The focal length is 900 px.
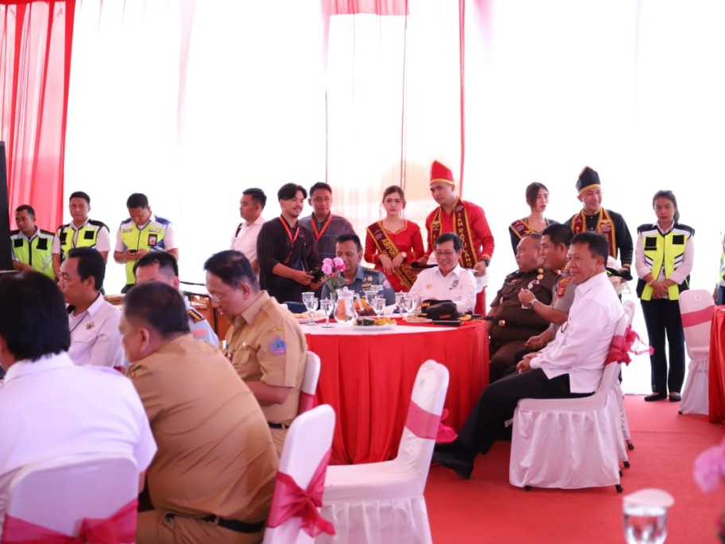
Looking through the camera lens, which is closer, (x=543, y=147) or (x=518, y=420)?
(x=518, y=420)

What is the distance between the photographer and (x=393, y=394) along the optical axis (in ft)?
15.0

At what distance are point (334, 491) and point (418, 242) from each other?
3.74 metres

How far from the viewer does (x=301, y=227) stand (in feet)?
20.6

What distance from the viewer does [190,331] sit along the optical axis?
2.35m

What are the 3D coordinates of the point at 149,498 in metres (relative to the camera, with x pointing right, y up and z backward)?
(-0.59, -0.63, -2.49)

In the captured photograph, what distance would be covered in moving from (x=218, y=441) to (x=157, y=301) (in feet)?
1.26

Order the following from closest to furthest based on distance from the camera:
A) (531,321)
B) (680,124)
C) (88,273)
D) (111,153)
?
(88,273)
(531,321)
(680,124)
(111,153)

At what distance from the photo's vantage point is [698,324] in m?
5.71

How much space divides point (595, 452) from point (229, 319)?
6.75ft

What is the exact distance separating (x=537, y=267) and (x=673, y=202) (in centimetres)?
135

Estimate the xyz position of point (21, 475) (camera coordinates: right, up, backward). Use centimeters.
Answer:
(-65, -39, -170)

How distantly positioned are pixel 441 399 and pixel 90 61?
699cm

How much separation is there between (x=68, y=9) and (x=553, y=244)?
603 cm

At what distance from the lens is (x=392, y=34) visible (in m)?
7.54

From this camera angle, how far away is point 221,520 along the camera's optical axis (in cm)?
229

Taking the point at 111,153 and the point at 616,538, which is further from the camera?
the point at 111,153

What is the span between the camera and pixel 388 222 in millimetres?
6654

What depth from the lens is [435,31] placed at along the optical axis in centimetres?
743

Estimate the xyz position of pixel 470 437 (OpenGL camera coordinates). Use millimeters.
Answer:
(547, -841, -4574)

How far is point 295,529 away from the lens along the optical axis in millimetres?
2284

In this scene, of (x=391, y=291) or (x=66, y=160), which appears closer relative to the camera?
(x=391, y=291)

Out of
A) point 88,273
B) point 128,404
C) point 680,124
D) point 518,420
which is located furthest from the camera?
point 680,124
